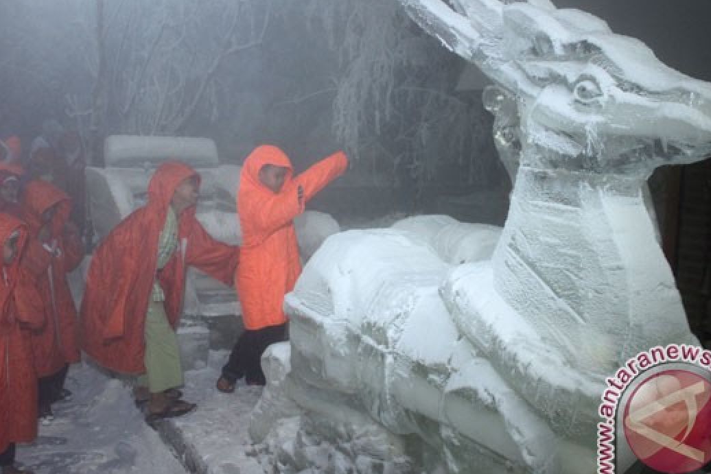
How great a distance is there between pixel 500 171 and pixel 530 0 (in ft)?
27.1

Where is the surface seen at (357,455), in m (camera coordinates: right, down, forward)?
(0.01, 0.87, 2.59)

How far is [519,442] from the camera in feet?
6.17

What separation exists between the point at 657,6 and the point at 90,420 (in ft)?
17.3

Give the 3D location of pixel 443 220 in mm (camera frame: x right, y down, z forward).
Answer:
(452, -86, 3363)

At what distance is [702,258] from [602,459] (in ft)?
14.3

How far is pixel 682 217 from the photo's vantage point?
5640mm

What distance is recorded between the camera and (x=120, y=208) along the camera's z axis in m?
5.64

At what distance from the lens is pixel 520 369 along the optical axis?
6.18 feet

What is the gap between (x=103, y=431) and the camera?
4.27 meters

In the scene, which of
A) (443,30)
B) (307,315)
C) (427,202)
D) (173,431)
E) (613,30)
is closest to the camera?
(443,30)

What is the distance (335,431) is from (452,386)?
0.88m

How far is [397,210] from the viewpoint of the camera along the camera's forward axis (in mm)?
10218

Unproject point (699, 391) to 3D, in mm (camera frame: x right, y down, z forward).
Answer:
(918, 411, 1755)

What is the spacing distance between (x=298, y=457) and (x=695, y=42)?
158 inches

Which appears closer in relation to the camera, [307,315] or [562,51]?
[562,51]

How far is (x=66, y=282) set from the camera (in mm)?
4761

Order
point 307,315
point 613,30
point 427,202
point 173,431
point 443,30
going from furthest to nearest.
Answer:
point 427,202 → point 613,30 → point 173,431 → point 307,315 → point 443,30

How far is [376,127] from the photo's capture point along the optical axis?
29.8ft

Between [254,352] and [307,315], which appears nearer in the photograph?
[307,315]

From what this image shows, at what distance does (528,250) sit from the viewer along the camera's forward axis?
79.3 inches

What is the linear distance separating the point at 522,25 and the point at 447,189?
9.79 meters
